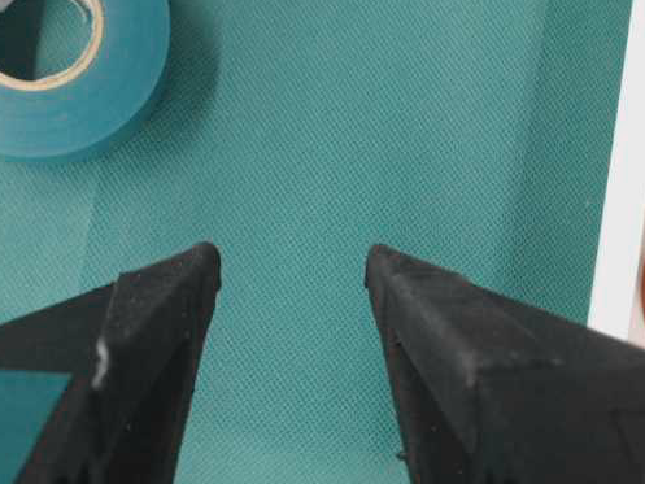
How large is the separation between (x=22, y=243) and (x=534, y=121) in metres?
0.156

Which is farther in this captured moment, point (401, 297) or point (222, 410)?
point (222, 410)

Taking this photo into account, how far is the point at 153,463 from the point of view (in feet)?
0.392

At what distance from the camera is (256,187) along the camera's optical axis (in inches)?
9.73

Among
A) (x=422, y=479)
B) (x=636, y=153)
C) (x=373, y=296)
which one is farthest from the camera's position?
(x=636, y=153)

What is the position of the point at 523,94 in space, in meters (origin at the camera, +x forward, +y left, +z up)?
(0.259, -0.062, 0.045)

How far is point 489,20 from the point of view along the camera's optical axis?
260mm

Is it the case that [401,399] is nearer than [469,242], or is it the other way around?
[401,399]

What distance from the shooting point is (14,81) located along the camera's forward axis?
0.221 m

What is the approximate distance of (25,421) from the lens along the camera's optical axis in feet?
0.261

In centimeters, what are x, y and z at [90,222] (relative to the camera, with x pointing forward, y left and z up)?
(24.0, 6.6, 0.6)

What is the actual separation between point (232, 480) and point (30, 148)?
0.353ft

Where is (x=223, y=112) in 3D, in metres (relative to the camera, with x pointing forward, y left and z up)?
(0.247, 0.029, 0.038)

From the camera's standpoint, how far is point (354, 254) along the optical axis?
0.250 m

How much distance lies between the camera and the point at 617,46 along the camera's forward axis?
264mm

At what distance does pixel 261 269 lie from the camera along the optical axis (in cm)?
24.6

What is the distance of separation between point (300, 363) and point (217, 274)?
9.5cm

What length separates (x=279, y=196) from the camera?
24.8 cm

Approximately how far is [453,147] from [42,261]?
0.125 metres

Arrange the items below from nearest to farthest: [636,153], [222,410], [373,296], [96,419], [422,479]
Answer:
[96,419]
[422,479]
[373,296]
[636,153]
[222,410]

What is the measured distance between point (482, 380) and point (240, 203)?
0.163 m

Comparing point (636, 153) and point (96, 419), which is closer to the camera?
point (96, 419)

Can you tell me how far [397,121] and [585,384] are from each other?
0.176 meters
